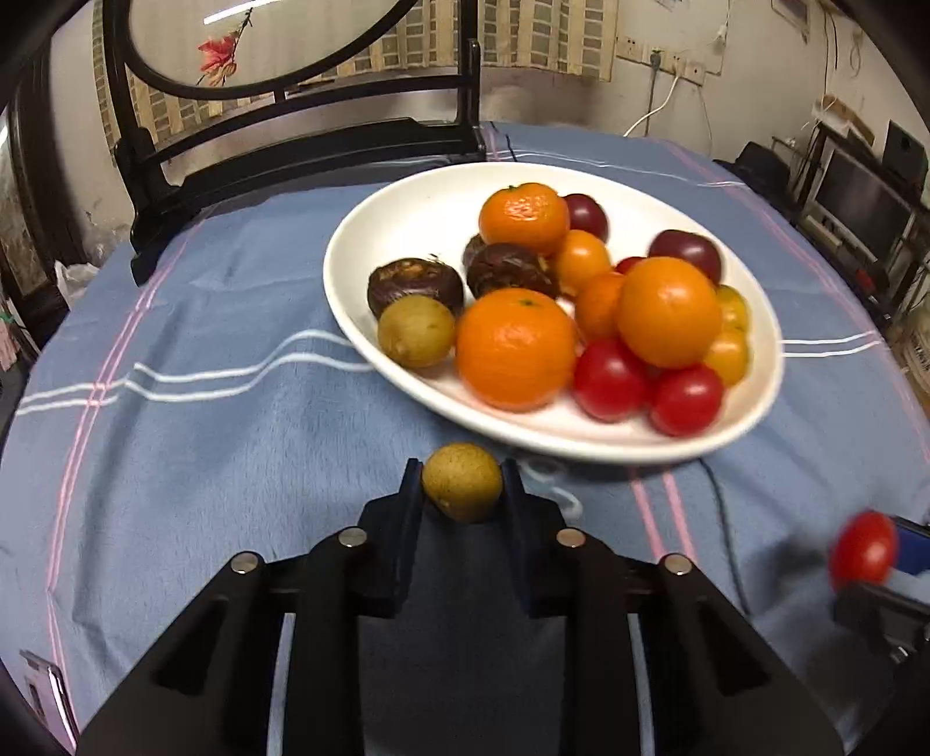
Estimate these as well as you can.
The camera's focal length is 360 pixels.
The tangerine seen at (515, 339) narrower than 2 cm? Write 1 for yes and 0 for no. 0
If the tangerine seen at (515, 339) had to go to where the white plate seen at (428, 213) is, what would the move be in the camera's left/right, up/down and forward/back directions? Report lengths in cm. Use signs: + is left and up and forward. [3.9, 10.0, 10.7]
